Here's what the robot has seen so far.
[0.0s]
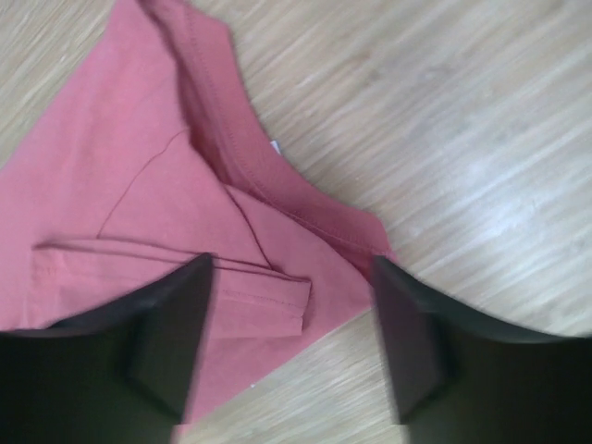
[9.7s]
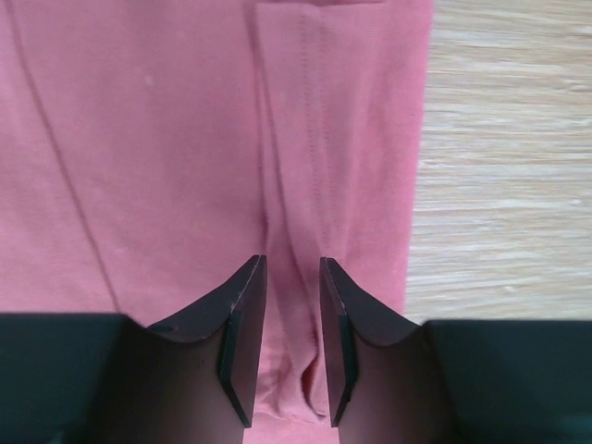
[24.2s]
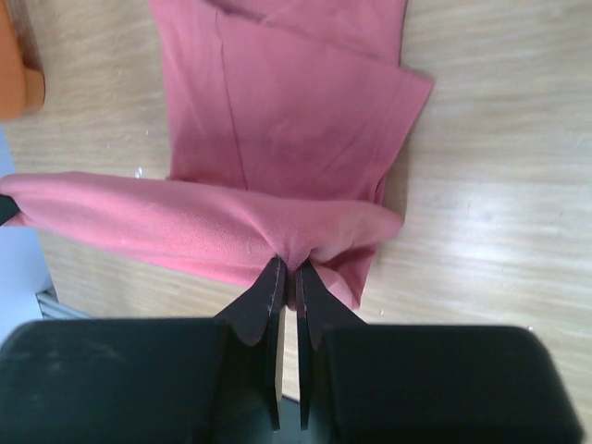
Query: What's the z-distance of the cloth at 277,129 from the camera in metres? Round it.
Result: About 0.32 metres.
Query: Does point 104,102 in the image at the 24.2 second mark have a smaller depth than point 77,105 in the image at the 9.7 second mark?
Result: Nope.
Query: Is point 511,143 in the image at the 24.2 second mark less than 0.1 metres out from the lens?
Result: Nope.
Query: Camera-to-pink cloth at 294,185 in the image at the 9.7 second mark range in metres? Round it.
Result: About 0.16 metres.
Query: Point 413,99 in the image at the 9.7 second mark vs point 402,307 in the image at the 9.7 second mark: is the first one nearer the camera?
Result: Yep.
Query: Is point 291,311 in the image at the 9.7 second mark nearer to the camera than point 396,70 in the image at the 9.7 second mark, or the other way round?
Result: Point 396,70 in the image at the 9.7 second mark.
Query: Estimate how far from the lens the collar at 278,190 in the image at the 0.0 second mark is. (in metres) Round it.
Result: About 0.22 metres.
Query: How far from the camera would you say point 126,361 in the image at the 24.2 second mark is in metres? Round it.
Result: About 0.03 metres.
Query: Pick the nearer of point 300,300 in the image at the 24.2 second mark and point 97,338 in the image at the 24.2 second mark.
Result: Point 97,338 in the image at the 24.2 second mark.
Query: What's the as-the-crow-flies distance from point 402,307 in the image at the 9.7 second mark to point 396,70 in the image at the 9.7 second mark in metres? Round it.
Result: About 0.12 metres.
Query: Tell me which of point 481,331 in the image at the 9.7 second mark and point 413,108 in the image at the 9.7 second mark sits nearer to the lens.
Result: Point 481,331 in the image at the 9.7 second mark.
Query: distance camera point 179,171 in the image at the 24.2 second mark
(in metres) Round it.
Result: About 0.38 metres.
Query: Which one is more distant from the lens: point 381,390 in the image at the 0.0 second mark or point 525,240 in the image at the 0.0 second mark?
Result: Point 381,390 in the image at the 0.0 second mark.
